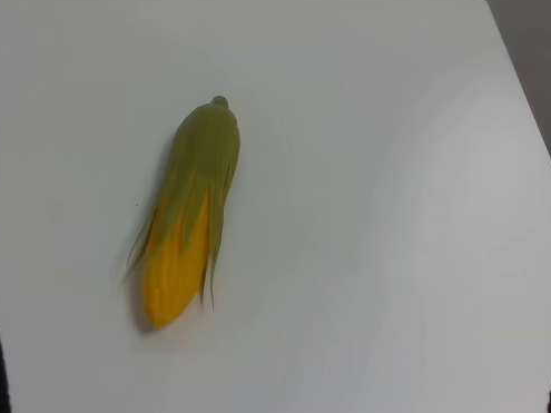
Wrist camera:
does pixel (396, 75) exceed 750 millimetres in distance from the camera No.
Tell me the distance from the camera to the corn @ (185, 213). Roughly is fine. Spell it out. Four hundred twenty-five millimetres.
Kindly provide the distance between pixel (438, 53) and the corn @ (185, 213). Roughly is fine. Spell it out. Three hundred sixteen millimetres.
